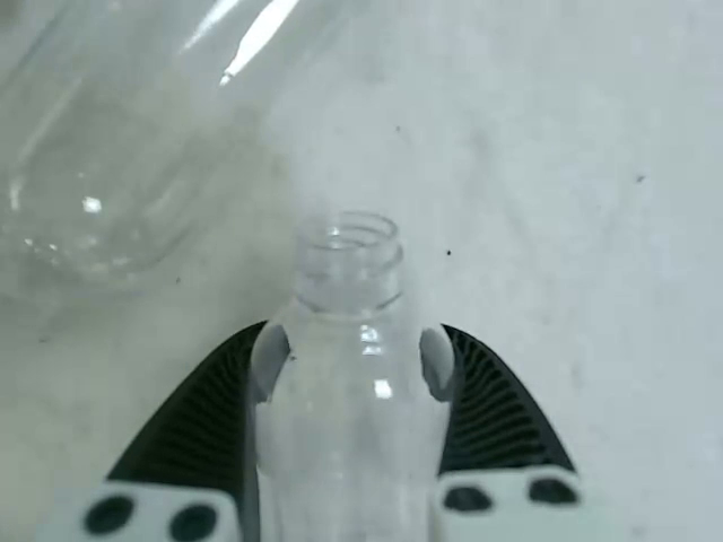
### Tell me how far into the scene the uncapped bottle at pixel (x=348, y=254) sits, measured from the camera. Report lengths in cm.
12.7 cm

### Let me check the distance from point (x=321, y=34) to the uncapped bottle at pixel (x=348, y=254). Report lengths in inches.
2.0 in

